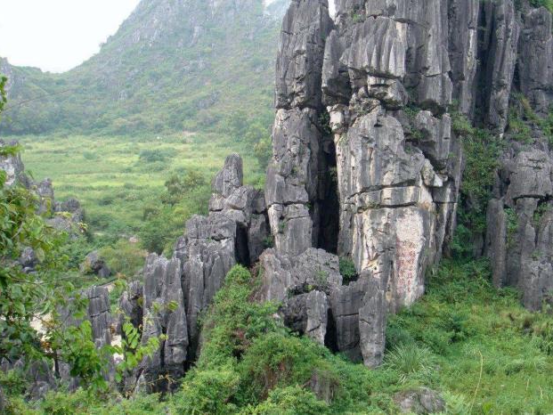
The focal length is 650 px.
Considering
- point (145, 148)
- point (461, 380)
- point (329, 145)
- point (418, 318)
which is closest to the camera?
point (461, 380)

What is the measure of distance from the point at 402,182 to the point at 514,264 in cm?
617

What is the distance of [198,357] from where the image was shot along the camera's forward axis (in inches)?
803

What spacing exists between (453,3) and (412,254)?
1202 centimetres

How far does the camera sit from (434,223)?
25041mm

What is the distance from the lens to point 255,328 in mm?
18785

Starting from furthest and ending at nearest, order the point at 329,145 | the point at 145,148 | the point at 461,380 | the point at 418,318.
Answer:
the point at 145,148 → the point at 329,145 → the point at 418,318 → the point at 461,380

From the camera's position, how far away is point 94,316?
2108 cm

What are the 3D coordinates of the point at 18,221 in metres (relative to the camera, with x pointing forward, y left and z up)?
(5.84, 2.31, -0.12)

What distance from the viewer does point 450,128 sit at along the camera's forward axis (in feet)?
83.1

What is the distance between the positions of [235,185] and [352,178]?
491 cm

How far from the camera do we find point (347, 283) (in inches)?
920

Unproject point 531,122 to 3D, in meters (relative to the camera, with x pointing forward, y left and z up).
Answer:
(29.94, -11.76, 3.93)

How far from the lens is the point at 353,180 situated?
78.1 feet

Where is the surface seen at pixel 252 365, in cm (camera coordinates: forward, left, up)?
(1783, 66, -433)

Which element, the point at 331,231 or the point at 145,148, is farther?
the point at 145,148

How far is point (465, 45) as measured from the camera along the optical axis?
2798cm

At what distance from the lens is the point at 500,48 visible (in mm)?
29298

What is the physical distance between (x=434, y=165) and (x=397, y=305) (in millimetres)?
5787

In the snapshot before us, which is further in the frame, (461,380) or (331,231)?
(331,231)

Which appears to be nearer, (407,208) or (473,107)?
(407,208)

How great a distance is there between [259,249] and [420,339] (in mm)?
7045

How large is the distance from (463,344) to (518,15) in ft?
57.9
